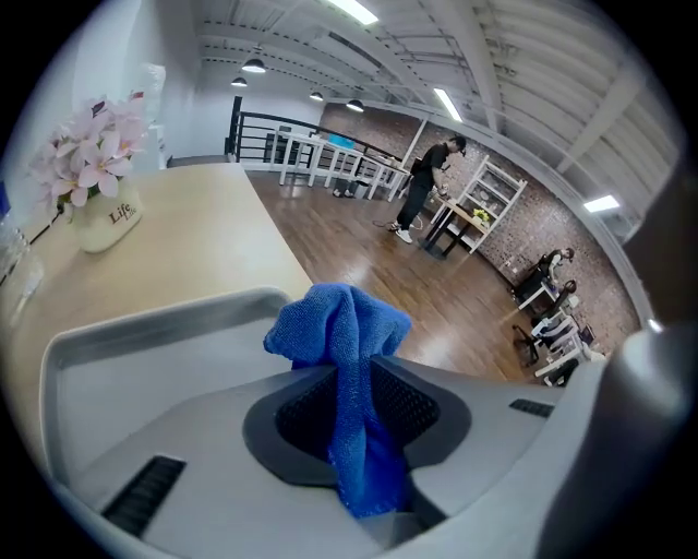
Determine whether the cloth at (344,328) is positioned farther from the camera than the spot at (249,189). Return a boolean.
false
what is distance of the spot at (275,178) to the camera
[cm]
238.7
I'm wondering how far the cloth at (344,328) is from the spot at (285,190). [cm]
260.7
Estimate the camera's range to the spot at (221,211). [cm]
23.5
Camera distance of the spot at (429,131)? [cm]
329.3
